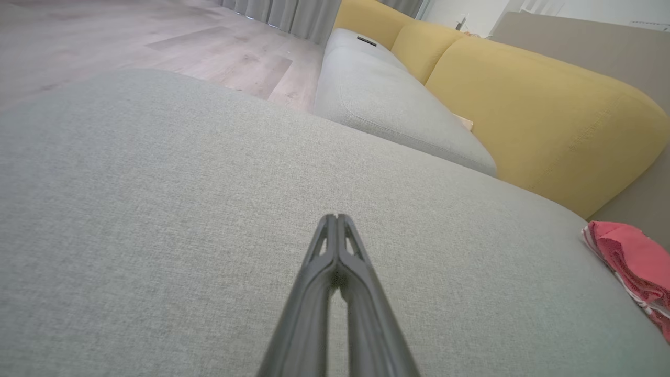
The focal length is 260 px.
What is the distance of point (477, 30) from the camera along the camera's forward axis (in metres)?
1.78

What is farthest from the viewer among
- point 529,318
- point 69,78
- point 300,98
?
point 300,98

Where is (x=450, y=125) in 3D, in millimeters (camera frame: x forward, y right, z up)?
(840, 385, 245)

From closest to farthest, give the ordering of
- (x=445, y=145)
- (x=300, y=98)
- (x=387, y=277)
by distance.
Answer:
1. (x=387, y=277)
2. (x=445, y=145)
3. (x=300, y=98)

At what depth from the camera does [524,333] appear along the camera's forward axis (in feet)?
0.77

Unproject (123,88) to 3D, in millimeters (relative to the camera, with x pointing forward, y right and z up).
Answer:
(318, -272, 143)

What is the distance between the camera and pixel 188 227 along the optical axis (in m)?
0.19

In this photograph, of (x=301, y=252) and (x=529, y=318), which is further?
(x=529, y=318)

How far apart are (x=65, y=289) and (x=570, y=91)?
1.06 metres

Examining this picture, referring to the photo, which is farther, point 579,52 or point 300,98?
point 300,98

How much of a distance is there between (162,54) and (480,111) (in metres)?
1.63

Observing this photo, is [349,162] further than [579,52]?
No

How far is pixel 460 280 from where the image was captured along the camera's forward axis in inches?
9.83

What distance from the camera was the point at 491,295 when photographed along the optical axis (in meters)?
0.25

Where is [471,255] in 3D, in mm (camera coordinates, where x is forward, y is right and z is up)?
(283, 153, -63)

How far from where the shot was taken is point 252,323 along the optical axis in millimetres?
164

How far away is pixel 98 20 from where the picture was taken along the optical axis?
1.41m

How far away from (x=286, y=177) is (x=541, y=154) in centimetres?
79.7

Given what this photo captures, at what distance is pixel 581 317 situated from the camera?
0.912 ft

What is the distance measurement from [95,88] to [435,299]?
1.489 ft

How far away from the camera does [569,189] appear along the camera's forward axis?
2.348 feet

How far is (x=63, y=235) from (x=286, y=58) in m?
2.41

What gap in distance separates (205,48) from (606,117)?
6.673ft
